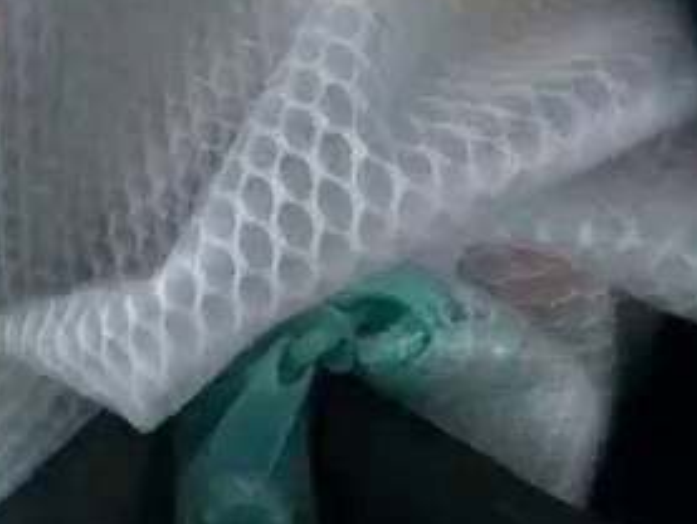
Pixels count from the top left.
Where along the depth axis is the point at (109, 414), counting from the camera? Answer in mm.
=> 85 millimetres.
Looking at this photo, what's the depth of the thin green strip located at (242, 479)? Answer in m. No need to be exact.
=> 0.09 metres.
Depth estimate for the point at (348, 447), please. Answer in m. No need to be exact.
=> 0.09 metres.
